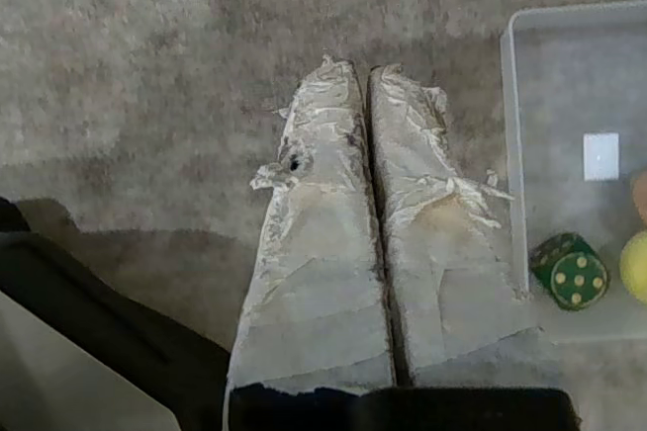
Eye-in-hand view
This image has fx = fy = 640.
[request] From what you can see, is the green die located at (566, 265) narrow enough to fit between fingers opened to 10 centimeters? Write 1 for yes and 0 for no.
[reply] 1
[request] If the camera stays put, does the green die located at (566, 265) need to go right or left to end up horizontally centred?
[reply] left
